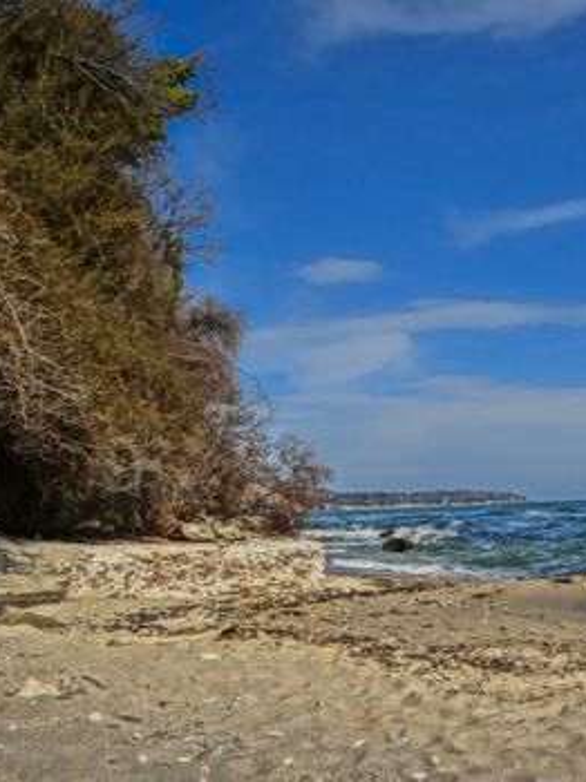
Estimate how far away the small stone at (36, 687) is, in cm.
566.6
